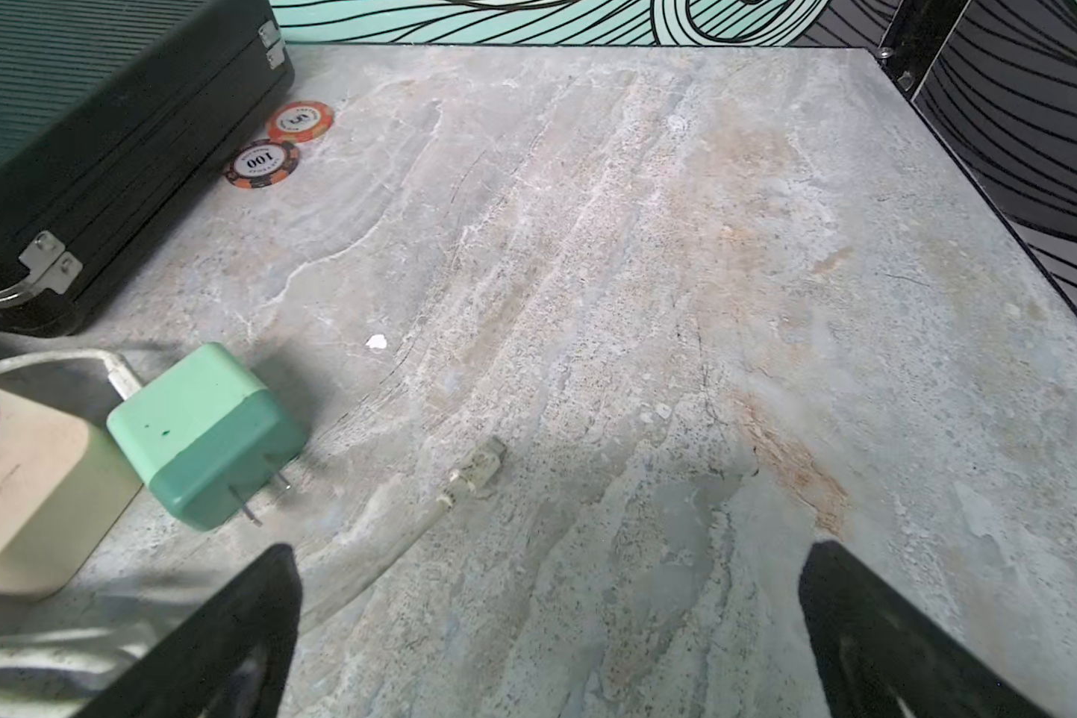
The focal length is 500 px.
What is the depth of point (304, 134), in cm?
31.0
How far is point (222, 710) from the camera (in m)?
0.082
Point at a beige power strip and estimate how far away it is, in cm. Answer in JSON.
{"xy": [8, 529], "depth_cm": 14.8}
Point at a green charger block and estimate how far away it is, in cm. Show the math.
Pixel: (202, 430)
Edge pixels: (155, 379), (254, 491)
Span in pixels = sqrt((254 - 155)**2 + (491 - 379)**2) = 149 px
Physical span ~ 5.1 cm
Distance from the camera = focal length * physical span / span in pixels = 500 * 5.1 / 149 = 17.1 cm
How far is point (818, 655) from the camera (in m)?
0.094
